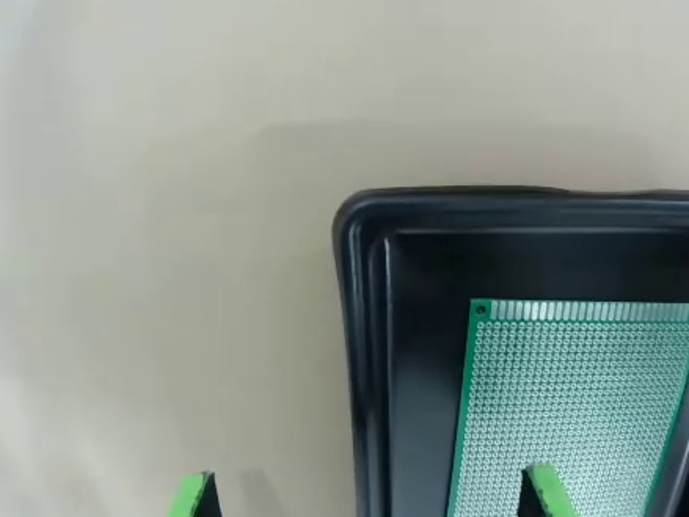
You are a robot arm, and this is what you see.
### Work out which of pixel (269, 101) and pixel (233, 459) is closer to the camera.
[A] pixel (269, 101) [B] pixel (233, 459)
A

### Measure the straight-line distance from pixel (32, 439) to pixel (531, 113).
[A] 33.2 centimetres [B] 19.4 centimetres [C] 56.9 centimetres
B

### From the camera, how far is pixel (531, 113)?
[A] 24.6 centimetres [B] 14.5 centimetres
B

### Determine the distance from pixel (517, 10) to pixel (233, 459).
[A] 16.0 centimetres [B] 29.4 centimetres
A

### Taking depth into account, what's the distance between pixel (269, 101) and pixel (171, 315)?
[A] 10.8 centimetres [B] 6.7 centimetres
B

